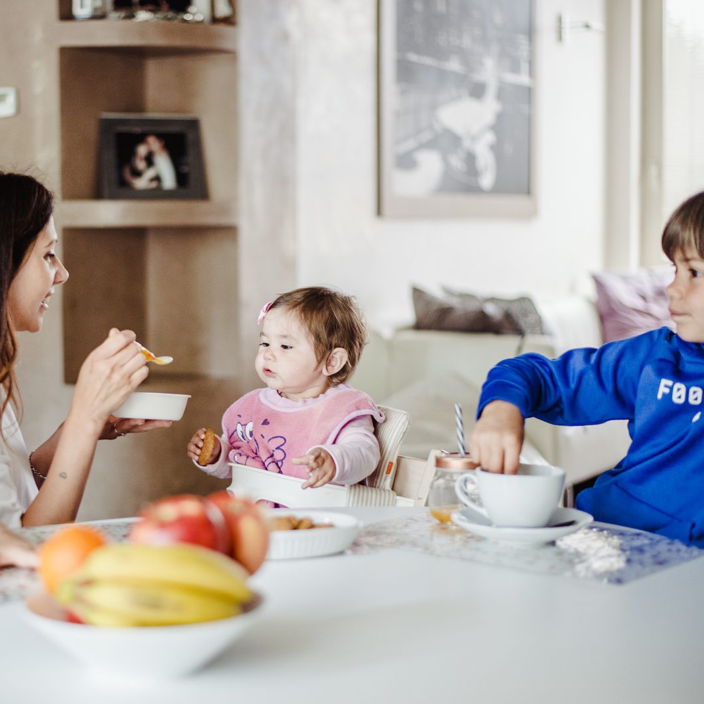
Input: The bunch of bananas at (155, 585) is less than 0.92 meters from camera, true?
Output: no
Input: Does the high chair tray at (300, 496) or the white bowl at (138, 642) sit farther from the camera?
Output: the high chair tray
Input: Do you think the spot at (674, 447) or the spot at (237, 525) is closer to the camera?
Output: the spot at (237, 525)
Input: what is distance between the white bowl at (138, 642) and the bunch of bananas at (155, 585)
Output: 0.06 meters
Input: Estimate depth: the spot at (93, 393).
Output: 2.59 meters
Input: Along the viewing direction, how far away is the spot at (688, 380)?
Output: 2.67 meters
